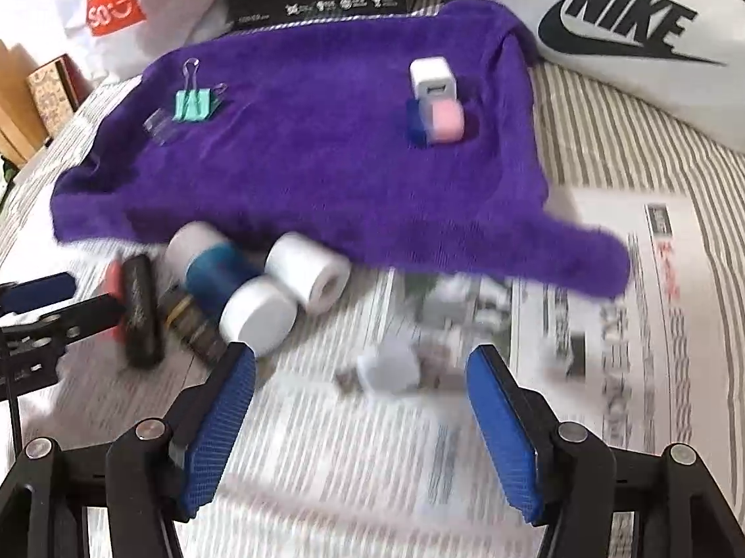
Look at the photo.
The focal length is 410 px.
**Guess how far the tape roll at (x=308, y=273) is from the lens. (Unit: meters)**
0.183 meters

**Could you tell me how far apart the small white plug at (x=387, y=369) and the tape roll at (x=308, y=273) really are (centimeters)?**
5.6 centimeters

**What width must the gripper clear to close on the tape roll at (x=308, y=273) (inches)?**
1.1 inches

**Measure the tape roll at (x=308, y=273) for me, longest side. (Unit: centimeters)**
4.1 centimeters

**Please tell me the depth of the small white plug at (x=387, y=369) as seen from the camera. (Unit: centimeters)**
15.9 centimeters

